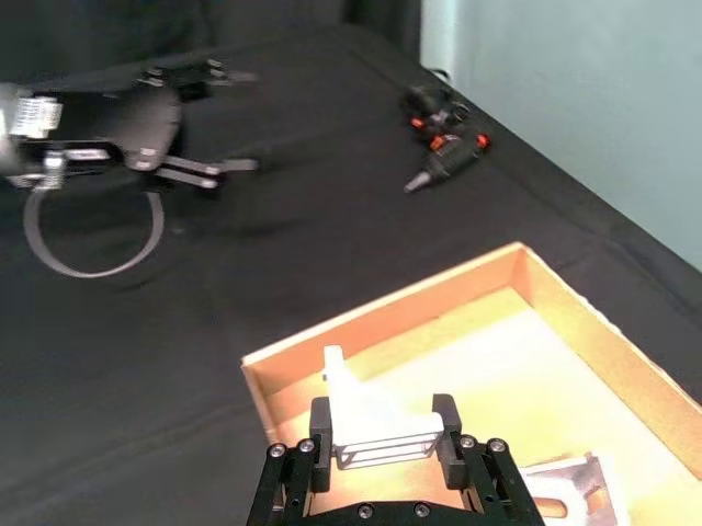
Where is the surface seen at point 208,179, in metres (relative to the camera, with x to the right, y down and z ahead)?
(-0.089, -0.054, 0.272)

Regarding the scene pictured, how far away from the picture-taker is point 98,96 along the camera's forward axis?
281 millimetres

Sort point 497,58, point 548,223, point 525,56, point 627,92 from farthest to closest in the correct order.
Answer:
point 497,58
point 525,56
point 627,92
point 548,223

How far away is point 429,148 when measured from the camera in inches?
17.52

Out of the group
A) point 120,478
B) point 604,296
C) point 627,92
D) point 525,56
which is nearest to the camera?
point 120,478

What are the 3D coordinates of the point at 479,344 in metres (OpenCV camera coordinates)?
(0.087, 0.054, 0.288)

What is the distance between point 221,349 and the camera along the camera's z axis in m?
0.295

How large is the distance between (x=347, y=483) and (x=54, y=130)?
0.905ft

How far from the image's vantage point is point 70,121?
272mm

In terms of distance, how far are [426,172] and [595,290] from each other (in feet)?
0.562

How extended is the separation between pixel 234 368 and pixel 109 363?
0.087 m

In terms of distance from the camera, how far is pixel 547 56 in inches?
28.50

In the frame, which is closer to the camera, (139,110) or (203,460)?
(203,460)

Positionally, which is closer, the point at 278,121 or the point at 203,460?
the point at 203,460

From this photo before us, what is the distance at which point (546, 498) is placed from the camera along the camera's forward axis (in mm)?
222

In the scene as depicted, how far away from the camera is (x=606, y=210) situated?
37.0 centimetres

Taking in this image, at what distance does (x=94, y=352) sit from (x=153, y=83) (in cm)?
18.8

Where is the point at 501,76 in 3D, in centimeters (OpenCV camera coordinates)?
(29.9, -37.1, 84.5)

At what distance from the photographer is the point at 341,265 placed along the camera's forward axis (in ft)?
1.124

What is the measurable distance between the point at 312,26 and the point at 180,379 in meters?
0.636

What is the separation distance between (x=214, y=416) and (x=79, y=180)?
306 mm

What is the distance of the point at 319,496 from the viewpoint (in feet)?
0.752

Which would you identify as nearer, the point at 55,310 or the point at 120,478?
the point at 120,478
